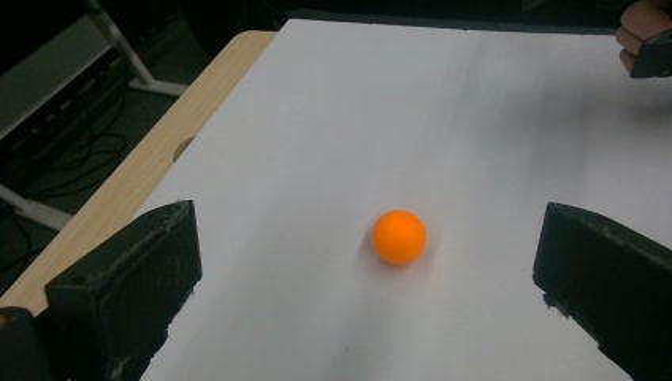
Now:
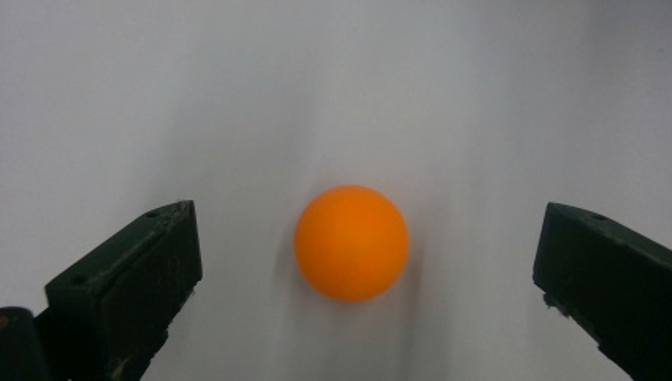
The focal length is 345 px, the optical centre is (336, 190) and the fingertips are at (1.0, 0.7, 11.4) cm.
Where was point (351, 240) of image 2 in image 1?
[396, 232]
